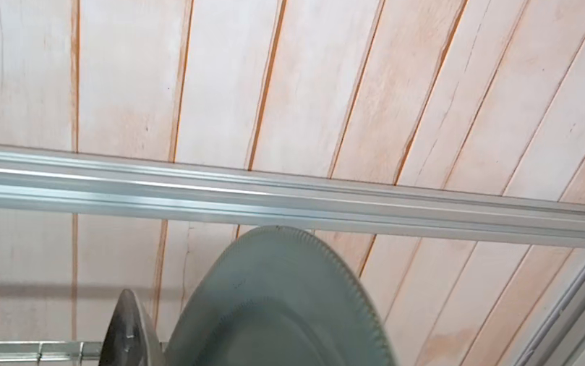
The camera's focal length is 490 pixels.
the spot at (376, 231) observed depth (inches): 17
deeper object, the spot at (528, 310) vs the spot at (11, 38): spot at (528, 310)
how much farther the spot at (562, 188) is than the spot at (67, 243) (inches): 4
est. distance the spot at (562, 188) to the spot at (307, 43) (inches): 12
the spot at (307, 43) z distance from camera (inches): 15
